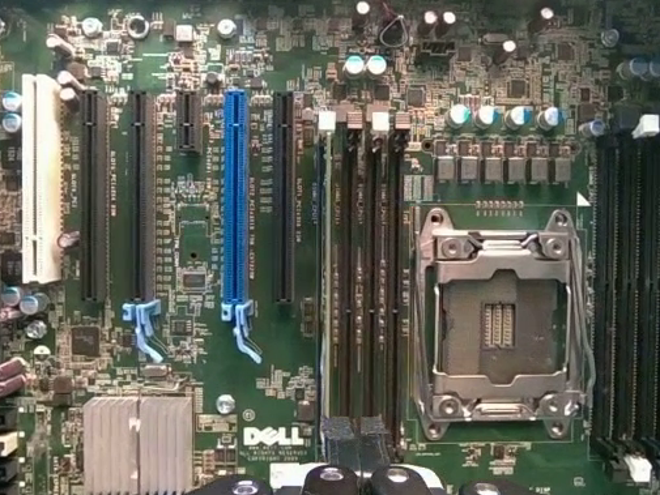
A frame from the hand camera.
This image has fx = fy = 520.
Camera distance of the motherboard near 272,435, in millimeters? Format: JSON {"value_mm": 231}
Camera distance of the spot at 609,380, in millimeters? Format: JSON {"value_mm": 231}
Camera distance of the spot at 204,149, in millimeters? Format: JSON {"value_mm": 224}
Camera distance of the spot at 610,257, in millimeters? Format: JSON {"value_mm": 228}
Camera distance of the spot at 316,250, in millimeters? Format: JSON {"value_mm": 227}
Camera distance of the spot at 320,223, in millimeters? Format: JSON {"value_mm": 224}
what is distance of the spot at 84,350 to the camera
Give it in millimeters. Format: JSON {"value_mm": 225}
